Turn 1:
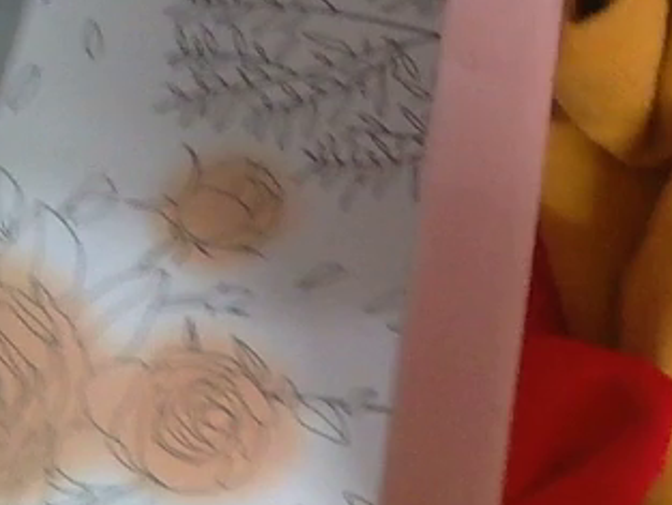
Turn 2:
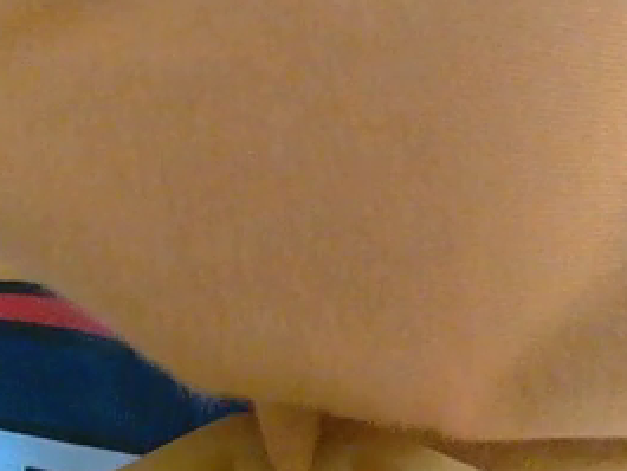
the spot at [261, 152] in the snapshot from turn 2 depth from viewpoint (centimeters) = 9.6
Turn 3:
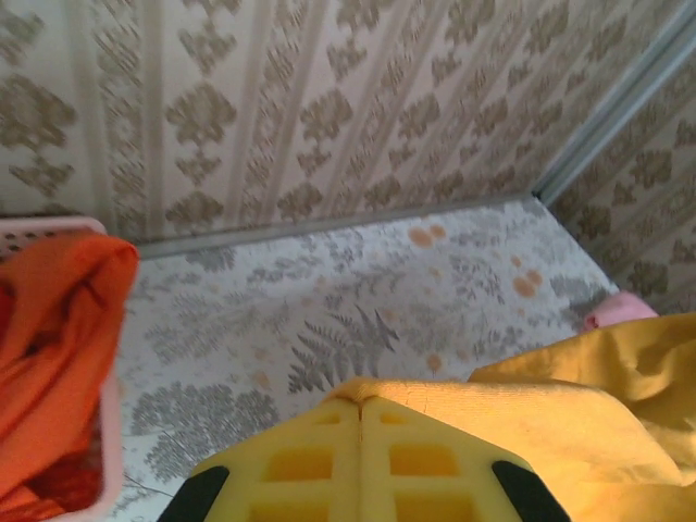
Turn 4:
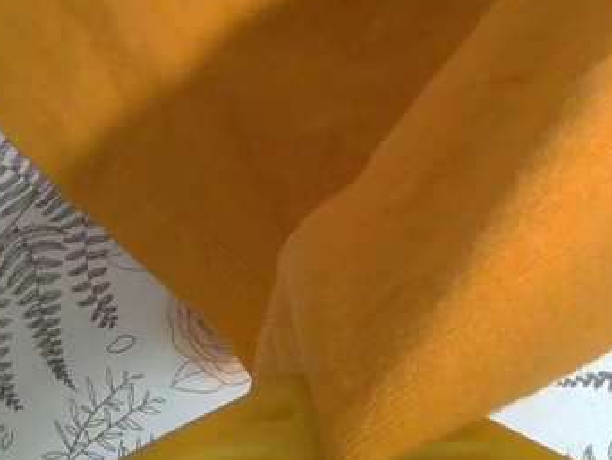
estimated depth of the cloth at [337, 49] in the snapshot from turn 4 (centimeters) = 22.4
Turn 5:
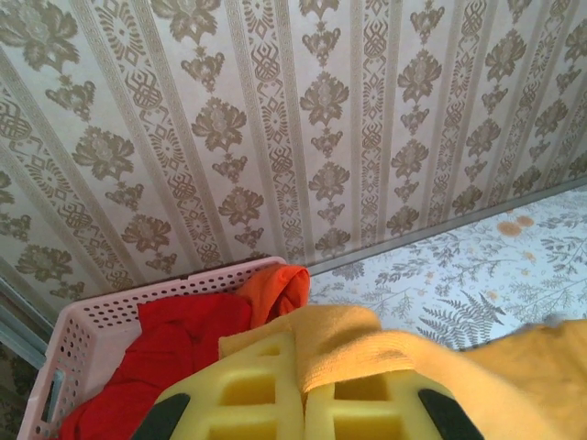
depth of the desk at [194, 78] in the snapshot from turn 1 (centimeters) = 15.9
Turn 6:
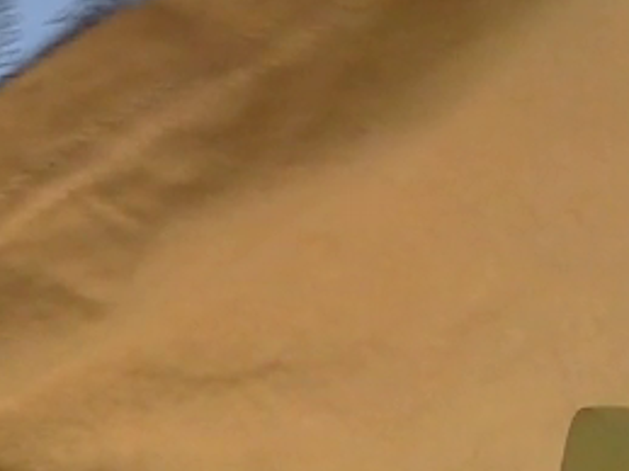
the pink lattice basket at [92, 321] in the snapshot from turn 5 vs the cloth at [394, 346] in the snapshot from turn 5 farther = pink lattice basket
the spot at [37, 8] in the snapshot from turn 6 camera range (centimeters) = 14.9
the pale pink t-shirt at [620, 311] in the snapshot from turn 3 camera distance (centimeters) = 64.7
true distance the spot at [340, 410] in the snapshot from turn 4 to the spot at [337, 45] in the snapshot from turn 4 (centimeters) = 16.5
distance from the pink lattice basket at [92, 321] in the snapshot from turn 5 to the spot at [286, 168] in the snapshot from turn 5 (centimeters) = 38.7
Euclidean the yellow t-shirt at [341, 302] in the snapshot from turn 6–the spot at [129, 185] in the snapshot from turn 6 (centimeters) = 6.6
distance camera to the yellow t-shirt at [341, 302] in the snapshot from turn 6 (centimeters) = 21.0
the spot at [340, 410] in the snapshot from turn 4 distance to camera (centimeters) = 8.1
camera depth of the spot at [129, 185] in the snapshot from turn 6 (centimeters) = 16.0
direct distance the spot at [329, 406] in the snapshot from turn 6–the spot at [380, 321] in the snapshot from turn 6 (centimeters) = 2.2
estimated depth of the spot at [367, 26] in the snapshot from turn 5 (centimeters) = 42.8
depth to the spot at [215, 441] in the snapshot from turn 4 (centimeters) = 7.7
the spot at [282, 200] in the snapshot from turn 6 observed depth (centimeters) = 17.2
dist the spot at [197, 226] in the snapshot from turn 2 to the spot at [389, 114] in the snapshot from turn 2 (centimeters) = 2.3
